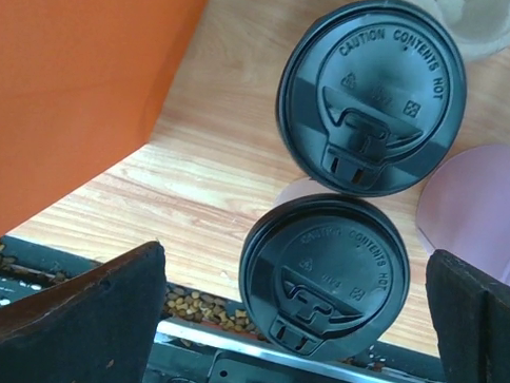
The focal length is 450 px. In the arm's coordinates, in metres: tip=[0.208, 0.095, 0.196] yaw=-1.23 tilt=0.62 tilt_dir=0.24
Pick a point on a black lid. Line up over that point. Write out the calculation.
Black lid: pixel (371, 95)
Going straight down, the gripper lands at: (290, 194)
Gap right in the picture ≈ 0.037 m
Gap up in the picture ≈ 0.047 m
Picture right, in the arm's axes = (cos(yaw), sin(yaw)) = (cos(-1.23), sin(-1.23)) = (0.334, -0.942)
Picture up, in the arm's axes = (-sin(yaw), cos(yaw)) = (0.942, 0.334)
Move = gap right × picture right + gap up × picture up = 0.037 × (0.334, -0.942) + 0.047 × (0.942, 0.334) = (0.057, -0.019) m
New position = tip + move = (0.208, 0.095) + (0.057, -0.019) = (0.265, 0.076) m
Distance to move = √(0.057² + (-0.019)²) = 0.060 m
Lined up already (within 0.02 m)? 0.060 ≥ 0.02, so no
